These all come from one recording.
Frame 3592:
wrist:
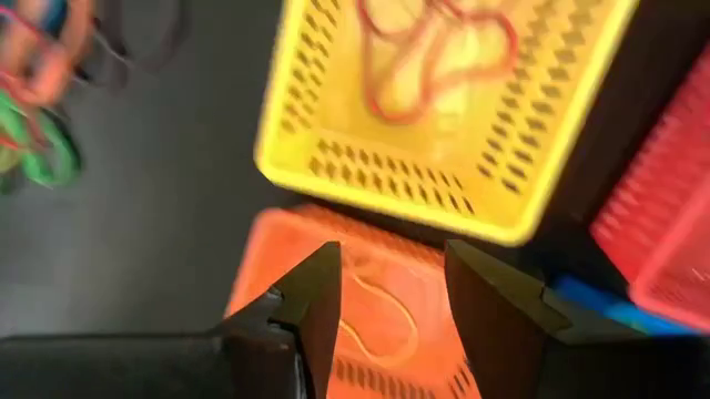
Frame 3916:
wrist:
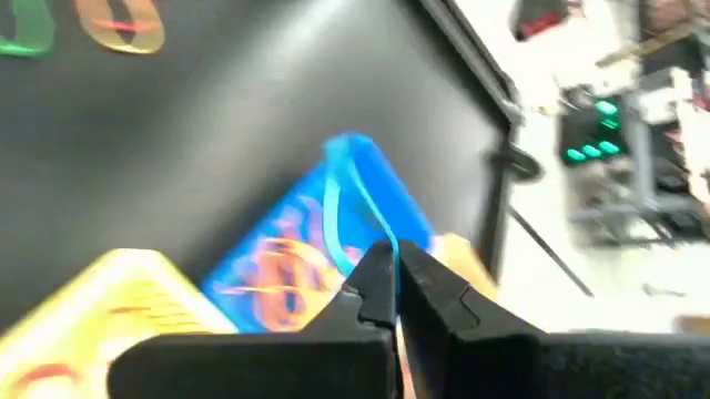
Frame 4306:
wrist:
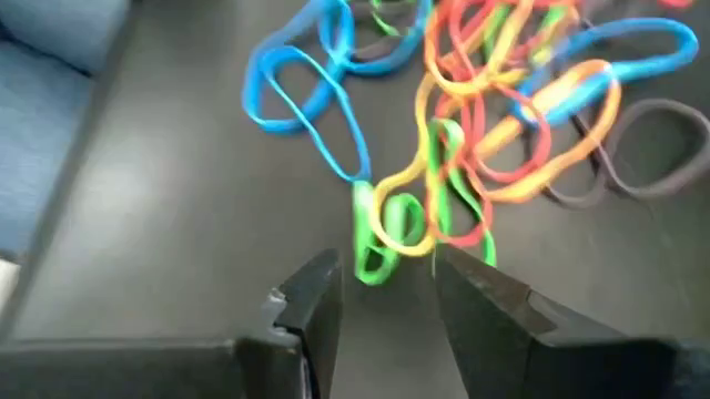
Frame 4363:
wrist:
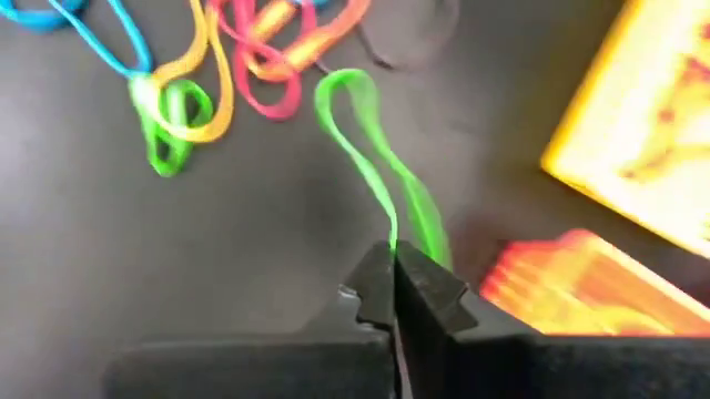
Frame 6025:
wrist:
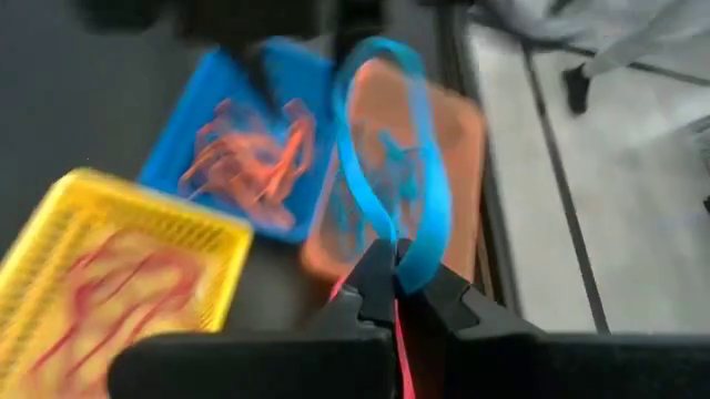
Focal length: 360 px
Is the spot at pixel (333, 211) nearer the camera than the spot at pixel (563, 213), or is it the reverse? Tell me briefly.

That's the spot at pixel (333, 211).

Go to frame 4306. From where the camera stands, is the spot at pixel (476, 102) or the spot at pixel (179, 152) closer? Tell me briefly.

The spot at pixel (476, 102) is nearer the lens.

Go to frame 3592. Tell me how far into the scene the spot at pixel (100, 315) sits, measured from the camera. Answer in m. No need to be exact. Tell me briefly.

0.23m or so.

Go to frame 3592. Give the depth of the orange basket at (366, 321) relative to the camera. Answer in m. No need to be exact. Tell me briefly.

Maybe 0.22m.

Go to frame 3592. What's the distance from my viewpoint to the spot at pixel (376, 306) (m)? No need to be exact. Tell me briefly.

Roughly 0.22m from the viewpoint.

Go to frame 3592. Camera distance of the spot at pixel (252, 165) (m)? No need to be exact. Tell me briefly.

0.20m from the camera.

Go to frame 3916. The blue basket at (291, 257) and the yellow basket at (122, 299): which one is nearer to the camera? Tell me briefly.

The yellow basket.

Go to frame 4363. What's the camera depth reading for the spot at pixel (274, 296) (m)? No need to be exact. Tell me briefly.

0.18m or so.

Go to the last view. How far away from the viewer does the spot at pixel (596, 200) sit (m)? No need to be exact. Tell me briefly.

Looks like 1.73m.

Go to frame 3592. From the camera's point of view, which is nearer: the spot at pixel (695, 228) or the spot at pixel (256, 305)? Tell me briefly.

Should be the spot at pixel (256, 305).

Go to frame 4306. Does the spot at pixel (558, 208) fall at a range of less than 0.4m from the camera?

yes

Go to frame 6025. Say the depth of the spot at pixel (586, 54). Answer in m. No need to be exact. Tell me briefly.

Roughly 2.15m.

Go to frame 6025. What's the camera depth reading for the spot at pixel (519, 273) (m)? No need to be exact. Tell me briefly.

Maybe 1.42m.

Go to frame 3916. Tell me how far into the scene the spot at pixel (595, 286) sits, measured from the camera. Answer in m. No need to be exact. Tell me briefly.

Close to 2.41m.

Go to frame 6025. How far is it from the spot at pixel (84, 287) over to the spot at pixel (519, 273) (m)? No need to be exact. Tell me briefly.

I get 1.46m.

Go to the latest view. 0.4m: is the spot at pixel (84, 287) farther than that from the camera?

no

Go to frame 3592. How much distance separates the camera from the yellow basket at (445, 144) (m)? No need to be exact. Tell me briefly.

About 0.19m from the camera.

